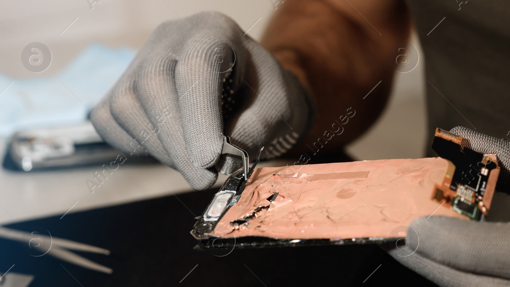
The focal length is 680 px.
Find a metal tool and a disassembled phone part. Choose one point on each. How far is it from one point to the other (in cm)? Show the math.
Metal tool: pixel (55, 247), depth ≈ 36.2 cm
Disassembled phone part: pixel (348, 198), depth ≈ 27.5 cm
Gap across the image ≈ 15.4 cm
Depth gap = 36.2 − 27.5 = 8.7 cm
Total distance = √(gap across the image² + depth gap²) = √(15.4² + 8.7²) = 17.7 cm
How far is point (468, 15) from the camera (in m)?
0.418
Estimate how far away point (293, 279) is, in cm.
33.8
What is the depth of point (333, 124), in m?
0.506
